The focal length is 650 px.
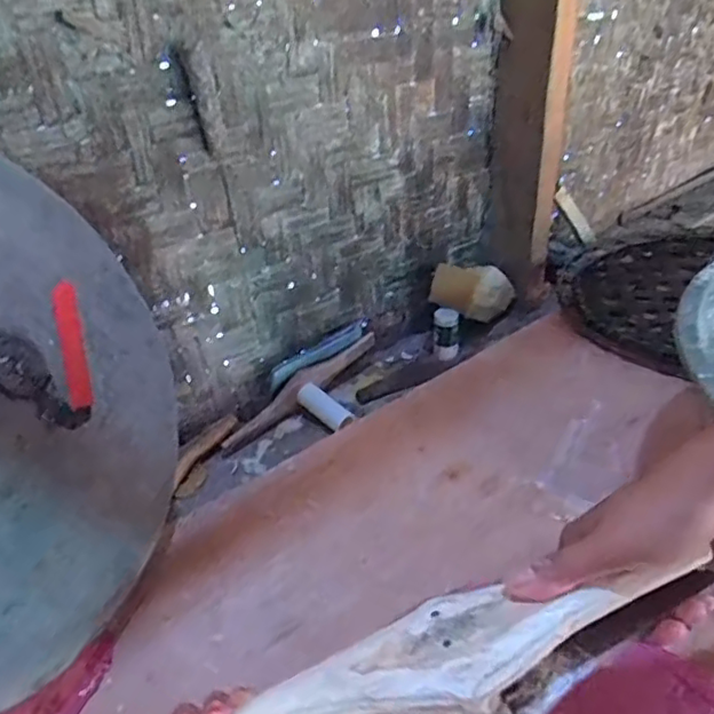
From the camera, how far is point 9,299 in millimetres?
466

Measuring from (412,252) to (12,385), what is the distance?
653mm

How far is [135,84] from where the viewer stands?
0.652 meters

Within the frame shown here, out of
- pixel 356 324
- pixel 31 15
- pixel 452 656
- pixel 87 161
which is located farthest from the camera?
pixel 356 324

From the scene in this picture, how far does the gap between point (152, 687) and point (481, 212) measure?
797mm

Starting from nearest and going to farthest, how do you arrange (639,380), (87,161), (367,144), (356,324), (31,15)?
(31,15) → (87,161) → (639,380) → (367,144) → (356,324)

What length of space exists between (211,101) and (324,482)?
0.416 metres

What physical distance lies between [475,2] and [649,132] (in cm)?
50.3

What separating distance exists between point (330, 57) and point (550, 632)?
2.232ft

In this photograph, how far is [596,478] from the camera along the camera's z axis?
0.649 meters

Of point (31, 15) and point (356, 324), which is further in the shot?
point (356, 324)

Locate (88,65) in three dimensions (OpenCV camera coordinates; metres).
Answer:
(-0.255, -0.276, 0.616)

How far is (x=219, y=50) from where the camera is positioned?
690 mm

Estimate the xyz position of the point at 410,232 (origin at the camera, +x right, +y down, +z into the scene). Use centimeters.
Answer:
(7.9, -18.5, 96.9)

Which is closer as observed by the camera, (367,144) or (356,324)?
(367,144)

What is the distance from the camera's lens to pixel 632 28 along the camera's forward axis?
1.024 metres

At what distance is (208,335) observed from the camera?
2.706 ft

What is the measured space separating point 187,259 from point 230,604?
398 millimetres

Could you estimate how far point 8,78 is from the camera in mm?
585

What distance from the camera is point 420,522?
0.620 meters

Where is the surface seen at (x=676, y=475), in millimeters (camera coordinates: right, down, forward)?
(165, 61, 334)

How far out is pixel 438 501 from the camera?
0.638 metres

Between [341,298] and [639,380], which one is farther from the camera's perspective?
[341,298]
